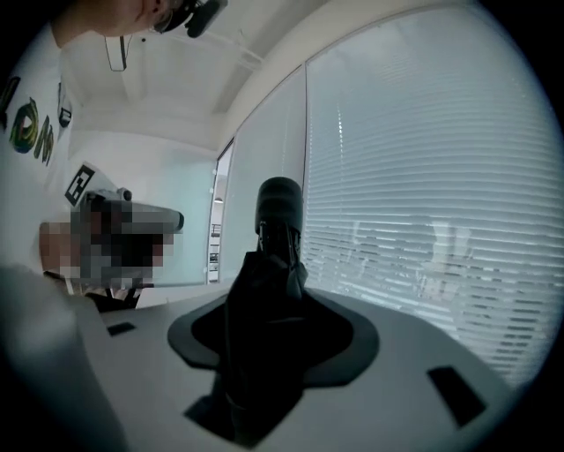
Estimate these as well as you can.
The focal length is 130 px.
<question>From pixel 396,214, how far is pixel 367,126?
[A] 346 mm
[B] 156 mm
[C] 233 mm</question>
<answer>[A]</answer>
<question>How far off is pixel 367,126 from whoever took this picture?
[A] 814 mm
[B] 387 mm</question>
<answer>[B]</answer>
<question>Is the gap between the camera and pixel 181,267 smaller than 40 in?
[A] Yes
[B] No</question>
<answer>[B]</answer>
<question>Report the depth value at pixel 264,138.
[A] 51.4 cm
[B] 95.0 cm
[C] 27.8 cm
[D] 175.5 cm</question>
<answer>[B]</answer>
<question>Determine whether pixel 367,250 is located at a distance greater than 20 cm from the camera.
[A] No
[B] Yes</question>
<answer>[B]</answer>
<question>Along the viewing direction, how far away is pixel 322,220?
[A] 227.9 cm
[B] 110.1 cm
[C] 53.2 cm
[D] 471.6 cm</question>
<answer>[C]</answer>
